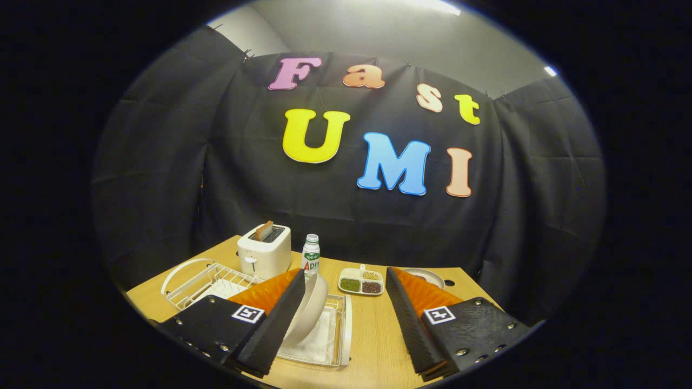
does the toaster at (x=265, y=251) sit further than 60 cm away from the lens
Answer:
No
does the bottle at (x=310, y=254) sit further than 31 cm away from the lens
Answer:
Yes
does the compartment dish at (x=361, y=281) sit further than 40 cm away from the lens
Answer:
Yes
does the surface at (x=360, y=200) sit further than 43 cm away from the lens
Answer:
Yes
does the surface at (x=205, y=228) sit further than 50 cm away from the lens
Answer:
Yes
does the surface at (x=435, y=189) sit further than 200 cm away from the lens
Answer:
No
